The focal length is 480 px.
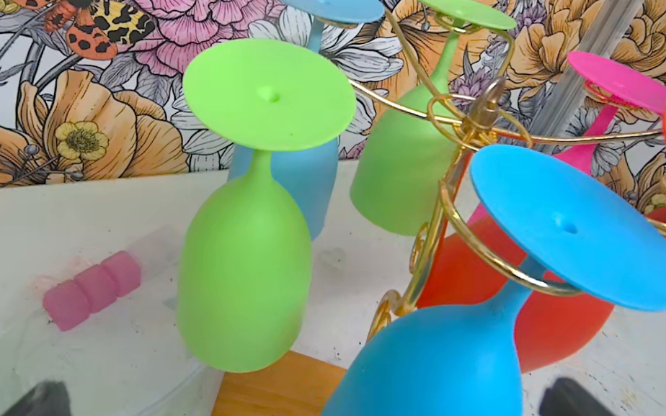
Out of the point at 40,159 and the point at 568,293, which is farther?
the point at 40,159

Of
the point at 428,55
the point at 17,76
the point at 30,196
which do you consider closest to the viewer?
the point at 17,76

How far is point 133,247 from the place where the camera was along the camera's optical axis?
0.548 m

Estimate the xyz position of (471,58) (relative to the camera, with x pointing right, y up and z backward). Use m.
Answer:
(0.226, 0.235, -0.790)

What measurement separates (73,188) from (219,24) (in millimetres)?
258

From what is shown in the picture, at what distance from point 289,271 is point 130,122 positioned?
422 millimetres

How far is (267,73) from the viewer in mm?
217

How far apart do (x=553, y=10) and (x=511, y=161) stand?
745 mm

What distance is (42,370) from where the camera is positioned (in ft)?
1.430

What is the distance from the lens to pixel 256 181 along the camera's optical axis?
9.71 inches

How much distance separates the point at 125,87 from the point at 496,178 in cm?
50.8

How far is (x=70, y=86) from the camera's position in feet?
1.749

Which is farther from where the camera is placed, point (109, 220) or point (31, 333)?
point (109, 220)

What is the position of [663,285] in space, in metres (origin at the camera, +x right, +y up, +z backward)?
(0.101, -0.021, -0.160)

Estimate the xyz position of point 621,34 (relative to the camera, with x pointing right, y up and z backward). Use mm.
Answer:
(517, 296, -866)

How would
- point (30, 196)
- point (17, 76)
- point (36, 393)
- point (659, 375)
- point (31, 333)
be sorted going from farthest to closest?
point (659, 375) > point (30, 196) > point (17, 76) > point (31, 333) > point (36, 393)

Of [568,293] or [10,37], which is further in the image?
[10,37]

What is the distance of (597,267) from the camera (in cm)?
15.8

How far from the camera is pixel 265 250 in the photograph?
0.256 m

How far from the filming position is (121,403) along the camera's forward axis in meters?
0.437

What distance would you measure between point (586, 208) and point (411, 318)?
3.45 inches

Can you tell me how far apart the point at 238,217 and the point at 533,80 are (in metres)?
0.810

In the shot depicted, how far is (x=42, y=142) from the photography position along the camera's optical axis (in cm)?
56.3
